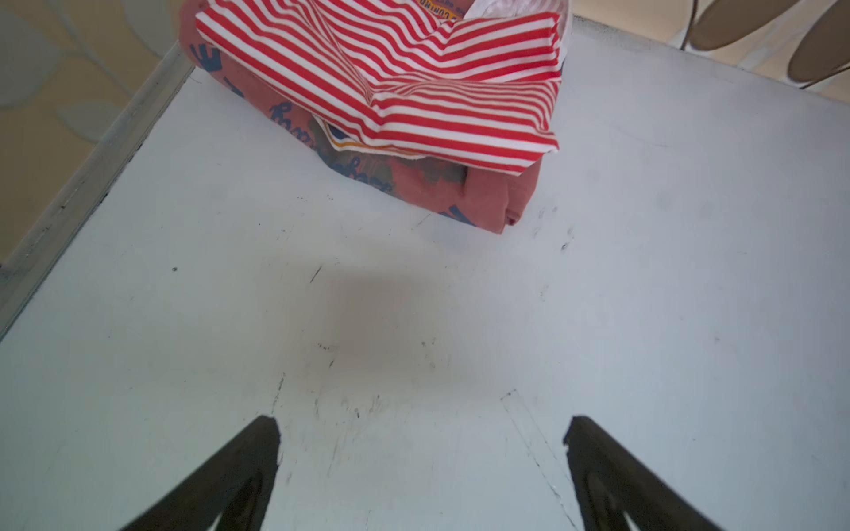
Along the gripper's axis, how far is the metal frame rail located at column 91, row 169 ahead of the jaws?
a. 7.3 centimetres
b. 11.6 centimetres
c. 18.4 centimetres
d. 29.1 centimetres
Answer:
c
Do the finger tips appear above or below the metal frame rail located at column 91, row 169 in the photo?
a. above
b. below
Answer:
b
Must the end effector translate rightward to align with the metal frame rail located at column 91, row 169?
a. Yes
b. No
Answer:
b
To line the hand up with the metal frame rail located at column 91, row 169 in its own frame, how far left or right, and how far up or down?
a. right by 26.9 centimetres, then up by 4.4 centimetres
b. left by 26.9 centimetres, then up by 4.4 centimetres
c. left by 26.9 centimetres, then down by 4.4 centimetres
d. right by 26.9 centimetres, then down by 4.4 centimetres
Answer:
b
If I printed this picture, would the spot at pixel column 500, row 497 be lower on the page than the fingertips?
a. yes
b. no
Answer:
a
